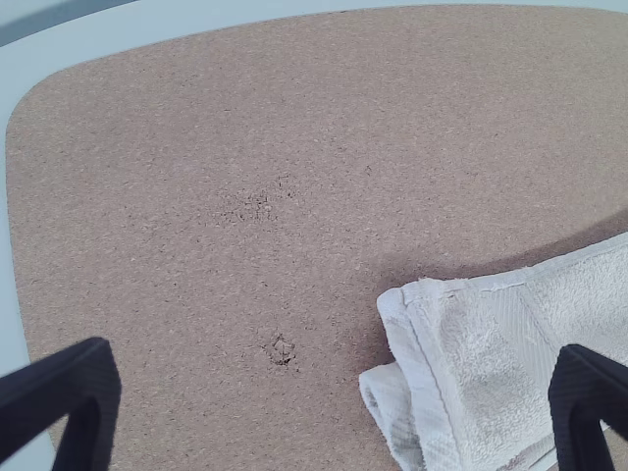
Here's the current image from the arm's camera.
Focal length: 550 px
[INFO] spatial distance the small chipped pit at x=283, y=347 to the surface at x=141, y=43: 0.195 metres
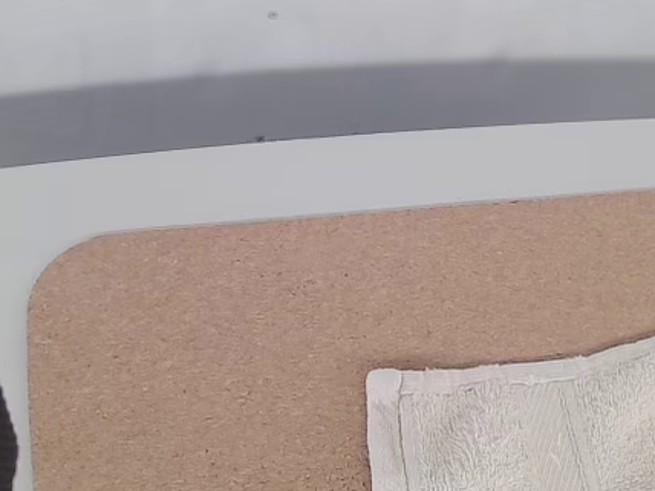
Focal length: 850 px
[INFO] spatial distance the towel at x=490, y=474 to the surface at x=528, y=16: 0.506 metres
